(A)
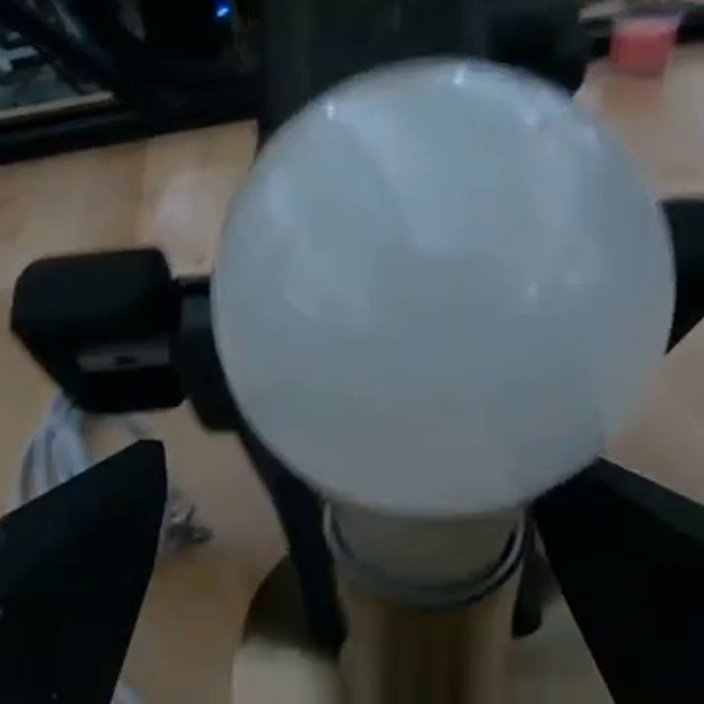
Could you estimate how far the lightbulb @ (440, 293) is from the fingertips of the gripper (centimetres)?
4.9

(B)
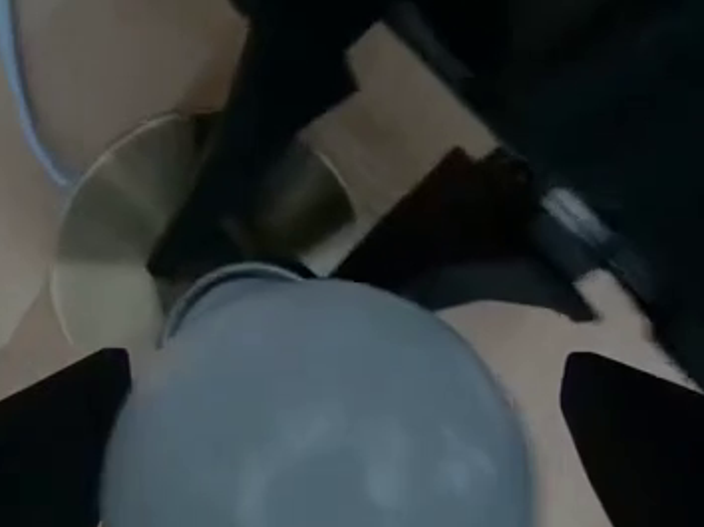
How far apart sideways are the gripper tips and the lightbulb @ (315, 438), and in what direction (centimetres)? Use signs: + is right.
-0.6

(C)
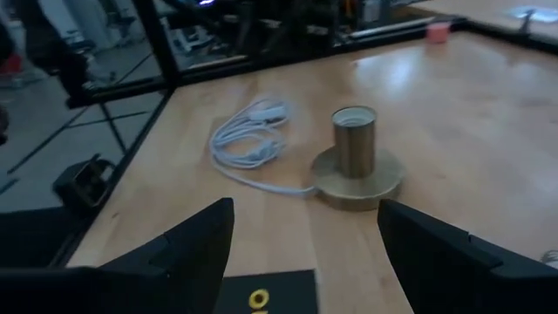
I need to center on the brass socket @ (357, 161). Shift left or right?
right

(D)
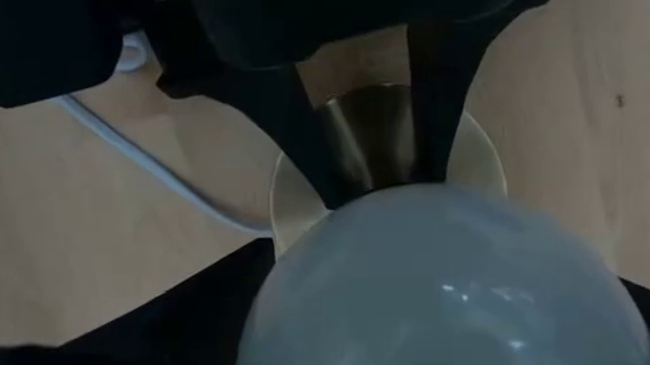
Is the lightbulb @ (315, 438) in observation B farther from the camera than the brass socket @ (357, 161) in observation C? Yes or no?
no

